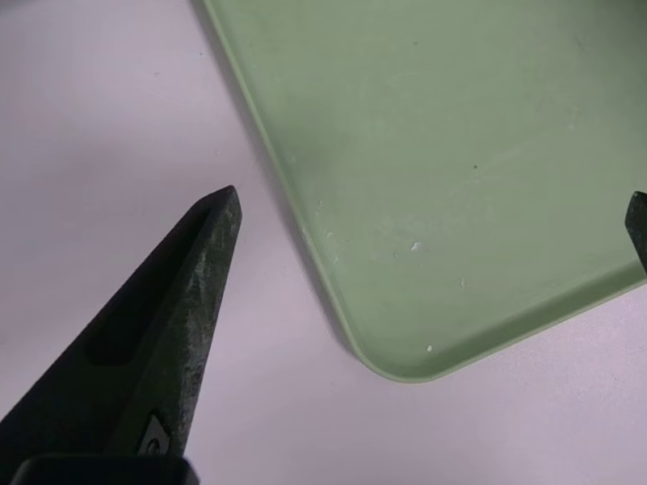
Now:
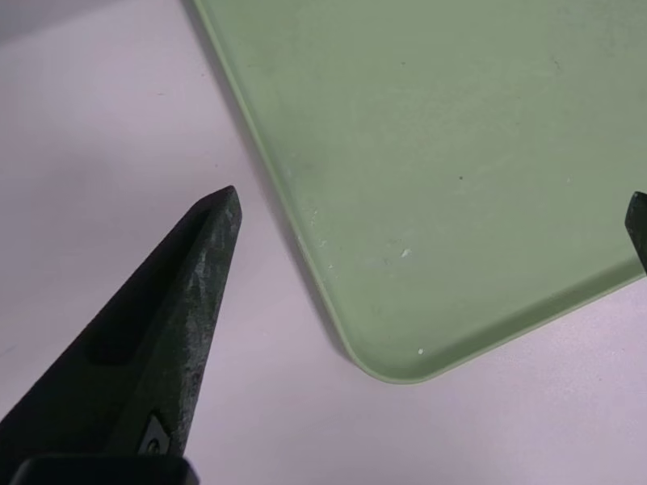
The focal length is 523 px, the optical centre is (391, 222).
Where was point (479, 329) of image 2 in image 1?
[490, 326]
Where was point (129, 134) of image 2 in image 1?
[124, 116]
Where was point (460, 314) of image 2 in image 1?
[471, 310]
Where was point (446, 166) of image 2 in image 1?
[459, 154]
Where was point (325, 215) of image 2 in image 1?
[331, 204]
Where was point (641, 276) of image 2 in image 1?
hidden
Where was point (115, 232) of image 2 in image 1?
[110, 219]
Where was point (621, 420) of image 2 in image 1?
[636, 421]
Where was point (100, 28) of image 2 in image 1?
[92, 2]
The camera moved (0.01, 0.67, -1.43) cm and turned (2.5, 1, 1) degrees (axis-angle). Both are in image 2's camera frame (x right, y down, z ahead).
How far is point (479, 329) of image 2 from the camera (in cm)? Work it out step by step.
In image 1: (490, 326)
Lens distortion: small
Without the rotation = (490, 326) rotated by (-2.5, -1, -1) degrees = (483, 348)
Disparity in y = 348 - 329 = 19 px
Pixels from centre = 348 - 222 = 126 px
Depth = (focal length * move down - pixels from centre * move ahead) / disparity = (523 * 0.67 - 126 * (-1.43)) / 19 = (350.41 - (-180.18)) / 19 = 530.59 / 19 = 27.9 cm
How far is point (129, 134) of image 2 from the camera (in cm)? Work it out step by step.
In image 1: (124, 116)
Lens distortion: small
Without the rotation = (124, 116) rotated by (-2.5, -1, -1) degrees = (113, 143)
Disparity in x = 113 - 129 = -16 px
Pixels from centre = 113 - 391 = -278 px
Depth = (focal length * move right - pixels from centre * move ahead) / disparity = (523 * 0.01 - (-278) * (-1.43)) / (-16) = (5.23 - 397.54) / (-16) = -392.31 / (-16) = 24.5 cm
